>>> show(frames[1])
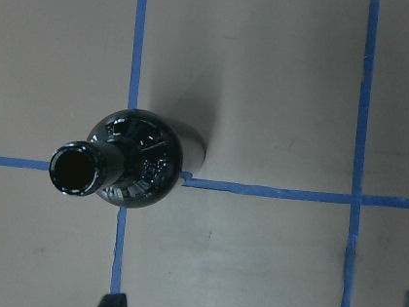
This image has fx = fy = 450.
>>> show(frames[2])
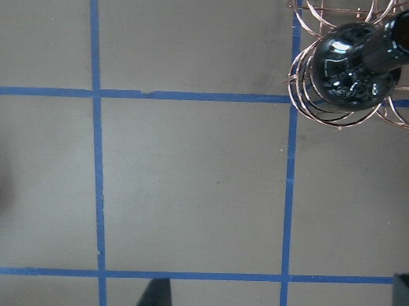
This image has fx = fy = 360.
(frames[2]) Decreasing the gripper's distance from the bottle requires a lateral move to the right.
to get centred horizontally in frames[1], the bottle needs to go right.
